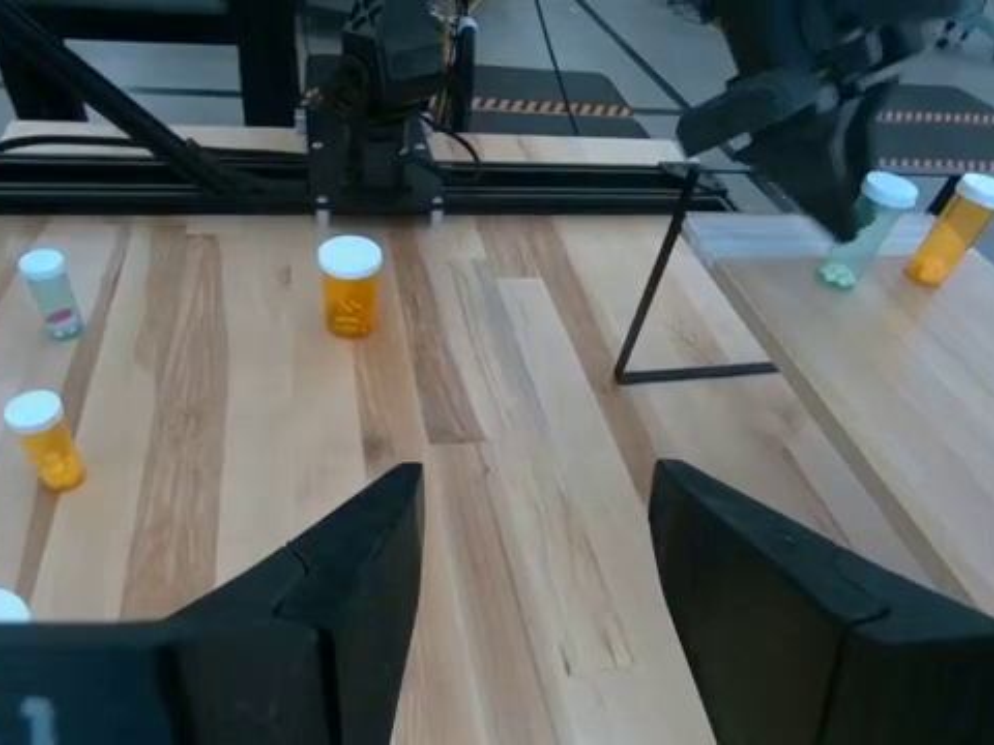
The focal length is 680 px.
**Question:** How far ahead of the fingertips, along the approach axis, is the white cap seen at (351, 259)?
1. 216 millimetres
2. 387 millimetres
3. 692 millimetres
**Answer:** 2. 387 millimetres

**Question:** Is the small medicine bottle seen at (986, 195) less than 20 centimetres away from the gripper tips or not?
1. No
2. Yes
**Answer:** 1. No

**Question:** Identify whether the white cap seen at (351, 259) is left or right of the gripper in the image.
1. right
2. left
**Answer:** 2. left

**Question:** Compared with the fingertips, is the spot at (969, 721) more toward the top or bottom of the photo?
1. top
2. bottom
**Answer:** 2. bottom

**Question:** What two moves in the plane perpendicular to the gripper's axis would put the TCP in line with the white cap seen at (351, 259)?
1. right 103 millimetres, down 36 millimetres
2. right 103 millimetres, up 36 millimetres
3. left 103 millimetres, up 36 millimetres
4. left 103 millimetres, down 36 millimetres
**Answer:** 4. left 103 millimetres, down 36 millimetres

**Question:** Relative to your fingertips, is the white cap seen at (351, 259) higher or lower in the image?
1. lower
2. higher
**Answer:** 2. higher

